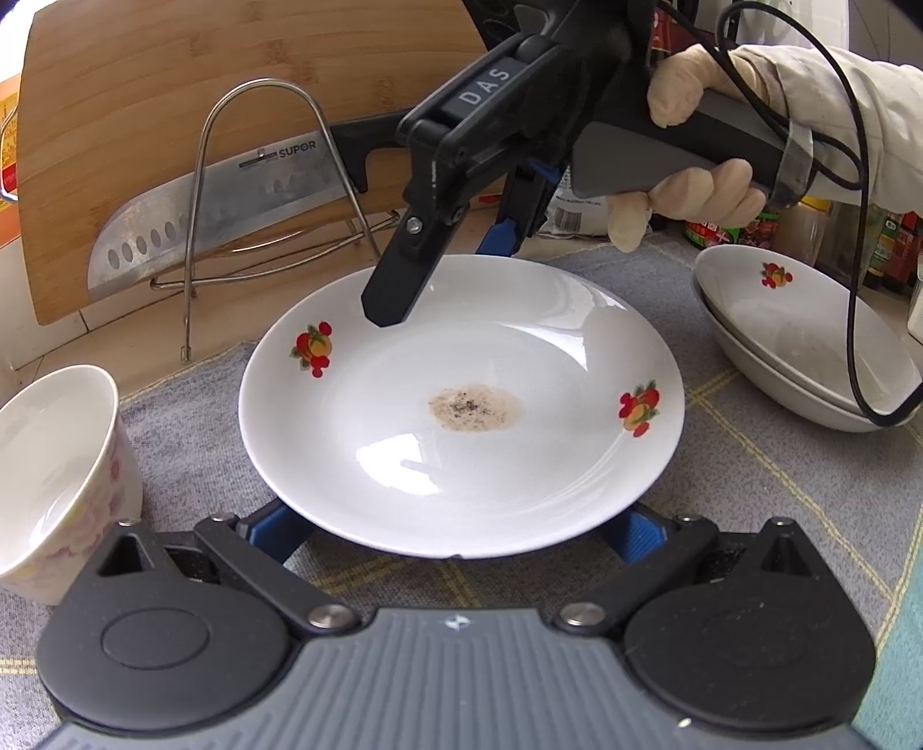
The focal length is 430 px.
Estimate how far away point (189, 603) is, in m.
0.06
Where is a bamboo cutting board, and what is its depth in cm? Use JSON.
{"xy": [173, 87], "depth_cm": 16.7}
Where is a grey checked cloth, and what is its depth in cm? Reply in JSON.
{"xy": [750, 491], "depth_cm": 14.8}
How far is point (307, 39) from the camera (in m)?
0.19
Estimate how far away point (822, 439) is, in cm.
16.5
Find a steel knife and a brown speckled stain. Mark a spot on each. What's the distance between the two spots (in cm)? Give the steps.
Steel knife: pixel (231, 197), depth ≈ 20.0 cm
Brown speckled stain: pixel (475, 408), depth ≈ 18.0 cm
Offset in the image plane ≈ 17.7 cm
Depth offset = 20.0 - 18.0 = 2.0 cm
Distance = √(offset in the image plane² + depth offset²) = √(17.7² + 2.0²) = 17.8 cm
